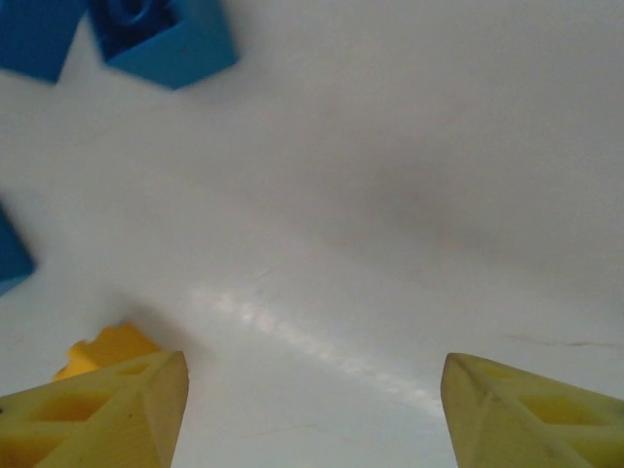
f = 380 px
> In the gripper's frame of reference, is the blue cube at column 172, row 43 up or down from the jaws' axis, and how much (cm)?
You'd move 7.2 cm up.
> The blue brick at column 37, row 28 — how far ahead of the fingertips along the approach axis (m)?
Roughly 0.104 m.
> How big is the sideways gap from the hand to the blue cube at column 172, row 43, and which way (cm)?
4.5 cm left, approximately.
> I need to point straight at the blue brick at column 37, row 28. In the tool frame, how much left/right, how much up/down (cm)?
Go 11.2 cm left and 7.7 cm up.
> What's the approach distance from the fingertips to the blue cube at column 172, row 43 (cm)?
6.2 cm ahead.
